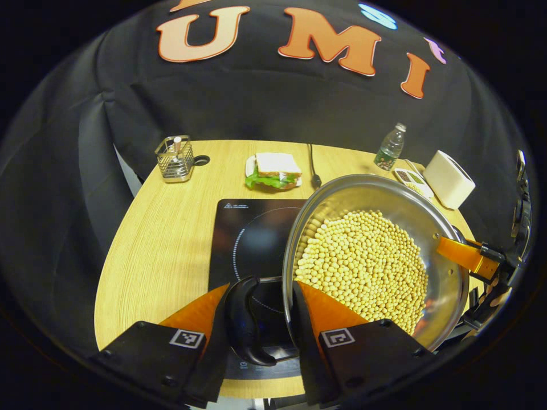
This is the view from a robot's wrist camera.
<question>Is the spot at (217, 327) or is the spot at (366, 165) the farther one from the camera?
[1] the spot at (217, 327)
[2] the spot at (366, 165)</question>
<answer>2</answer>
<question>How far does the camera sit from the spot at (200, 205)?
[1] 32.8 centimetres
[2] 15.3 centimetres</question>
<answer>1</answer>
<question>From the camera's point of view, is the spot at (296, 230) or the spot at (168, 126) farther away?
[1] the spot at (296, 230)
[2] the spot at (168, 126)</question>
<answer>2</answer>
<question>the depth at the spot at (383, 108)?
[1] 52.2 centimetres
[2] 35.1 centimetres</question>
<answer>1</answer>
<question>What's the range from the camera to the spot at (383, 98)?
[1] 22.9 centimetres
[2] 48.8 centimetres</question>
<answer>2</answer>
